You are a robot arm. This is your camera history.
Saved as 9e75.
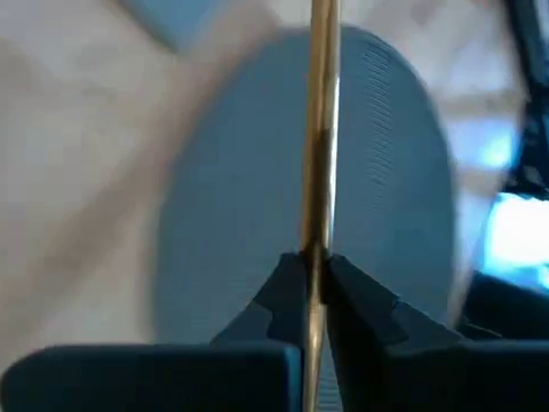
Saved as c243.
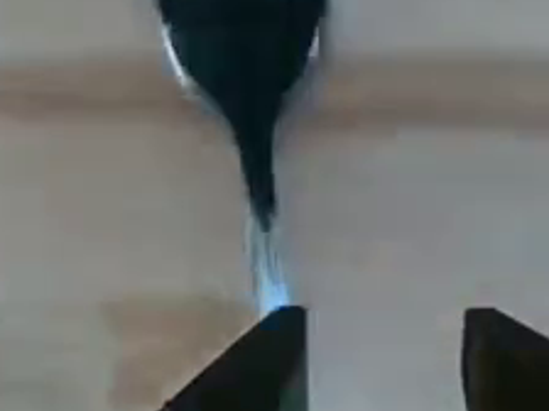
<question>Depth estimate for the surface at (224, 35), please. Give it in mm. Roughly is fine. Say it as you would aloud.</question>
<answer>One hundred twelve millimetres</answer>
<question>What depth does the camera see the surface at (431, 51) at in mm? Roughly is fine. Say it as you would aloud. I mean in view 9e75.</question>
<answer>Three hundred eighty-two millimetres</answer>
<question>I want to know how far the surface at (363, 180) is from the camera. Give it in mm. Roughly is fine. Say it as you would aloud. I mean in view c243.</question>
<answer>One hundred twenty-seven millimetres</answer>
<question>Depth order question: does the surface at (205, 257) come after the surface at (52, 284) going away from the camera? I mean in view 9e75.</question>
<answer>Yes</answer>
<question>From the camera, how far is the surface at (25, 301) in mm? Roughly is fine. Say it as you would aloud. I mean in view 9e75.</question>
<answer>One hundred fifty-nine millimetres</answer>
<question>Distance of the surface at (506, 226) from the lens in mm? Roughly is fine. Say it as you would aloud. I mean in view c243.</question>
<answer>One hundred thirty-two millimetres</answer>
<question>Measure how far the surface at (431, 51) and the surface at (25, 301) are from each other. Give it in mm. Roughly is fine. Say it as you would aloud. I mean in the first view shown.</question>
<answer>Four hundred five millimetres</answer>
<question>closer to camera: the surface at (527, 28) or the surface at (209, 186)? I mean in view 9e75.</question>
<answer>The surface at (209, 186)</answer>
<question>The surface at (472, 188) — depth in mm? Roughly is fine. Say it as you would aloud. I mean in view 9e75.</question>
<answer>Four hundred sixty-four millimetres</answer>
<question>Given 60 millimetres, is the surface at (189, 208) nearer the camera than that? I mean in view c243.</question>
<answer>No</answer>
